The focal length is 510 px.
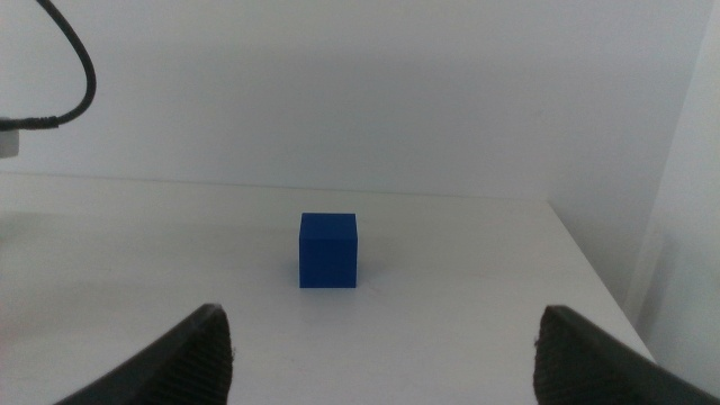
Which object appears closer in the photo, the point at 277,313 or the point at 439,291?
the point at 277,313

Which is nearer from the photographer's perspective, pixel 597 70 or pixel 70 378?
pixel 70 378

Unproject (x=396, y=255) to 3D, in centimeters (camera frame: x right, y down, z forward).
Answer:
(4.5, 5.2, 51.7)

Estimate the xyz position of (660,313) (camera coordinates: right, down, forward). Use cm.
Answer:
(37.6, 13.2, 62.2)

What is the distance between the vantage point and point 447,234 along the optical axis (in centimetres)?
56.6

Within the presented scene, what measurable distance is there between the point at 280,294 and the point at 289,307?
2.2 cm

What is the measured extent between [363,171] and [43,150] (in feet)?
1.388

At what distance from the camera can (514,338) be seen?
0.401 meters

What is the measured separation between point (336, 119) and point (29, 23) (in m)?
0.381

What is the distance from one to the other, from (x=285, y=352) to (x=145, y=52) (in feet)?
1.392

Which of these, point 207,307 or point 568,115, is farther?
point 568,115

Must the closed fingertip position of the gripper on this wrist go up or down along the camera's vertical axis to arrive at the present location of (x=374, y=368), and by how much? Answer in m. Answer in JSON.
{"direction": "down", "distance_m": 0.084}

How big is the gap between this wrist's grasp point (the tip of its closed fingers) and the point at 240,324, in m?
0.306

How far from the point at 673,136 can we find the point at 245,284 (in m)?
0.527

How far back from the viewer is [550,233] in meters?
0.580

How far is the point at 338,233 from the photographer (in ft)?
1.443

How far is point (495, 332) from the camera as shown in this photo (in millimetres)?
406

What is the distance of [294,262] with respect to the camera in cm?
49.5

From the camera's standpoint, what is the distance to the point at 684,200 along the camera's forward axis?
0.586m

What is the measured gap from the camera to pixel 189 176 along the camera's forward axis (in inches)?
26.57

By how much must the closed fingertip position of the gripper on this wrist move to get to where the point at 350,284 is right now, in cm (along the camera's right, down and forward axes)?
(-0.9, 3.8, 33.5)

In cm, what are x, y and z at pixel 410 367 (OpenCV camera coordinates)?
(4.1, 11.6, 36.5)

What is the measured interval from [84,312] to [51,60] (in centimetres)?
37.0

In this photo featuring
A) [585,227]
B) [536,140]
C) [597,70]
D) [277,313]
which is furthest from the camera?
[585,227]

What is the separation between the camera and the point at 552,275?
0.493m

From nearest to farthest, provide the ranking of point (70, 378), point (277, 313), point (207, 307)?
point (207, 307) → point (70, 378) → point (277, 313)

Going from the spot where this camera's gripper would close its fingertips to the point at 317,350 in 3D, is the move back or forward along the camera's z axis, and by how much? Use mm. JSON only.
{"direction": "forward", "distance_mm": 260}
